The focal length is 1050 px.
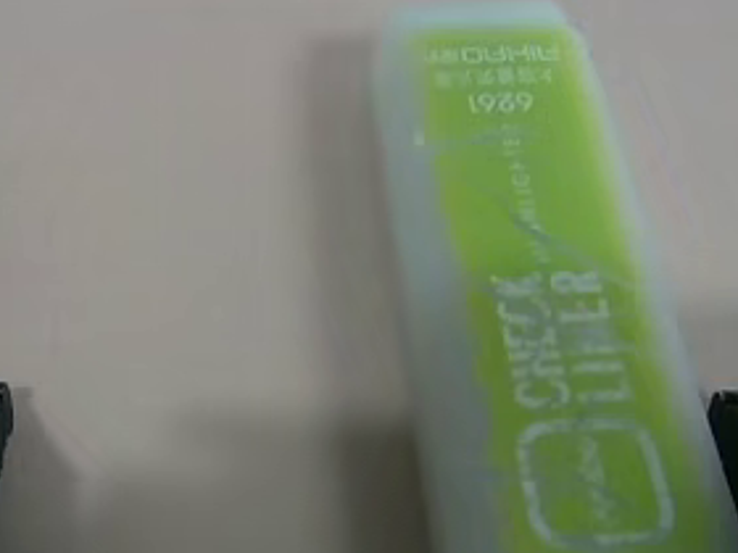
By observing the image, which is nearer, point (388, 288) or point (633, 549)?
point (633, 549)

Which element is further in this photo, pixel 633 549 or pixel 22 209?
pixel 22 209

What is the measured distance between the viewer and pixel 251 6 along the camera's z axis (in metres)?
0.134

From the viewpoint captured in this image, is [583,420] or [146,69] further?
[146,69]

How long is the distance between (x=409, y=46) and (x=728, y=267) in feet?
0.140

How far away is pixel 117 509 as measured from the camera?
0.320 feet

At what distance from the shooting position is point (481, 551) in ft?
0.263

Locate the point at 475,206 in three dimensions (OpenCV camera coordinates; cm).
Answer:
(1.0, -0.6, 9.9)

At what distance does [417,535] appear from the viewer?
99 mm

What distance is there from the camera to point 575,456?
8.4 cm

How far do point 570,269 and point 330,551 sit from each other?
0.034 meters

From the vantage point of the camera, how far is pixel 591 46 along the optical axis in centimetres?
13.4

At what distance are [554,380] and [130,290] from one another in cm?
4.8

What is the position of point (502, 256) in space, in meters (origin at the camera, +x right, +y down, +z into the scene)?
(0.012, -0.002, 0.095)

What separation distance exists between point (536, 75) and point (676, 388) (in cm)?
3.7

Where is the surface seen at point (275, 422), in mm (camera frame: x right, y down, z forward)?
(-9, 15, 104)

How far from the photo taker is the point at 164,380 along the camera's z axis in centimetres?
10.5

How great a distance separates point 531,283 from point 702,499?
23mm

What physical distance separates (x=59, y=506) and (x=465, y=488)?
0.040 meters

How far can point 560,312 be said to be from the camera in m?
0.092

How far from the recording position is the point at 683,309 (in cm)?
11.5
